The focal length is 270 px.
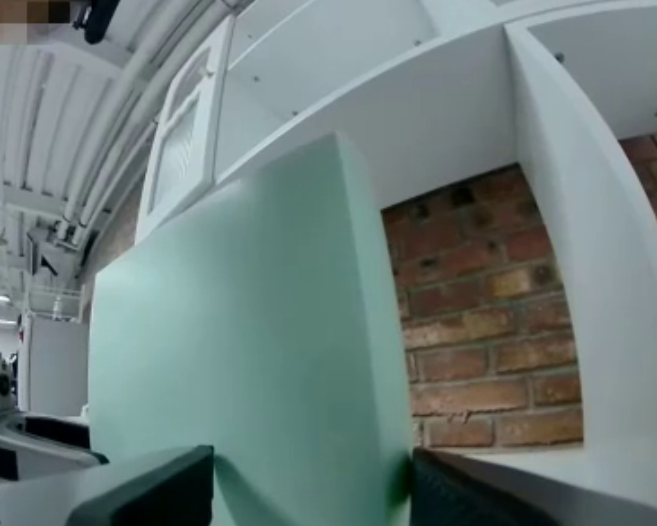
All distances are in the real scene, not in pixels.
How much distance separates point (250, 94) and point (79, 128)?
7.109 ft

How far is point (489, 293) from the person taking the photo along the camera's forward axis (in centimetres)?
42.2

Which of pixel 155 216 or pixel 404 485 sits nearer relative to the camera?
pixel 404 485

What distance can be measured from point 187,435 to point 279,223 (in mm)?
94

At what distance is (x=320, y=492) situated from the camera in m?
0.066

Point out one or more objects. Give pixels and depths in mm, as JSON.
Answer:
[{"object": "cover", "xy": [245, 435], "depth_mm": 81}]

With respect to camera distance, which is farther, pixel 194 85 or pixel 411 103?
pixel 194 85

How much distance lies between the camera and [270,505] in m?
0.069

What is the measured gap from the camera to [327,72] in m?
0.555

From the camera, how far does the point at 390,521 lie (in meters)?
0.057

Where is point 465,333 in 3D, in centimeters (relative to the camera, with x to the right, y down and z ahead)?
(23.3, 11.0, 42.3)

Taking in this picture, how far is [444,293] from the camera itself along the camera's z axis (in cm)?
46.3

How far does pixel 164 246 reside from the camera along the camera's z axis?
120 mm

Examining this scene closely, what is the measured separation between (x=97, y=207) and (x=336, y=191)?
2.775m

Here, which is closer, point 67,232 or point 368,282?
point 368,282

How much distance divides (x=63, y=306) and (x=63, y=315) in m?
0.090

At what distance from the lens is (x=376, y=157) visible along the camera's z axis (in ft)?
1.254

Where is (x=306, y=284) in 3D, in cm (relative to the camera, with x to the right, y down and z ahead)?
(-0.8, 0.7, 9.2)
